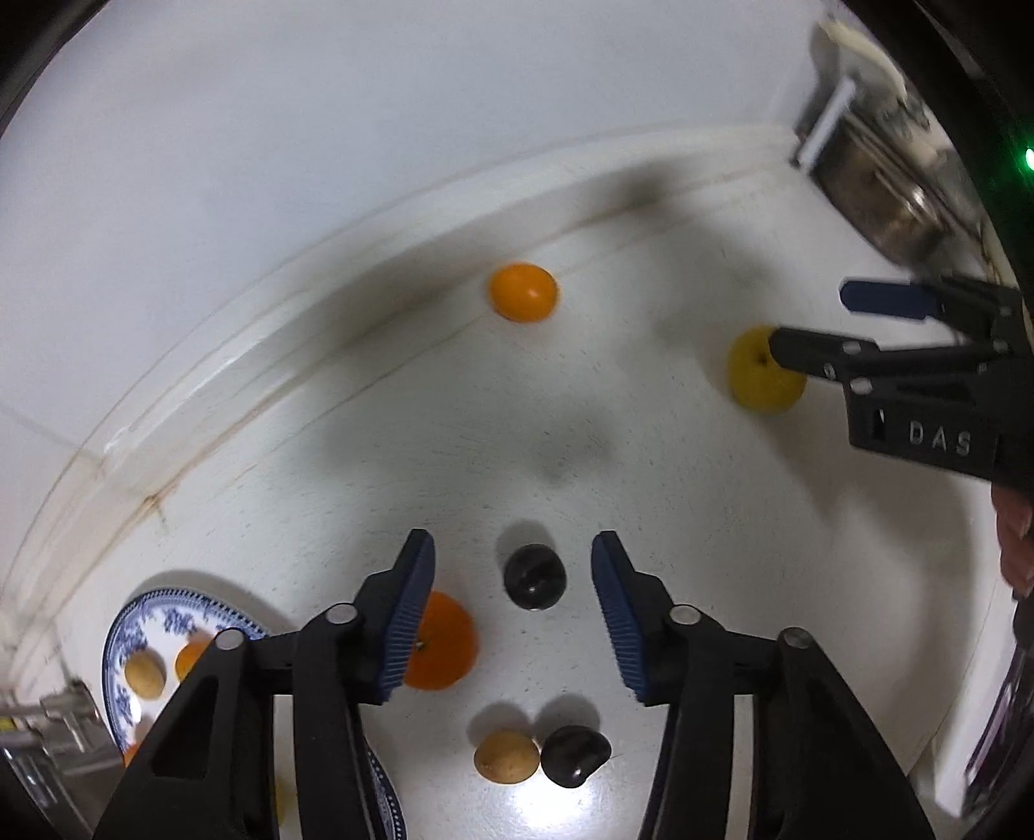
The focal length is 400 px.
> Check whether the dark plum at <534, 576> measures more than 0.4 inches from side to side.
yes
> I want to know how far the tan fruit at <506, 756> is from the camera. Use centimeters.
Approximately 12.2 centimeters.
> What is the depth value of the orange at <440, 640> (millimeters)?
I'd estimate 130 millimeters.
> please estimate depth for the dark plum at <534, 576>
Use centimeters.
14.7 centimeters or so.
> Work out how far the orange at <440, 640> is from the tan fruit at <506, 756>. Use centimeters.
Roughly 6.0 centimeters in a straight line.
